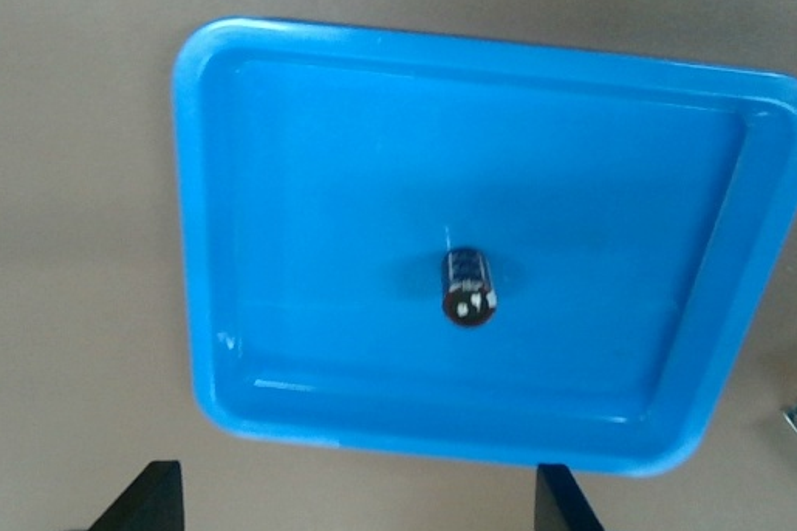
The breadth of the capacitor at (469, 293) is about 26 millimeters.
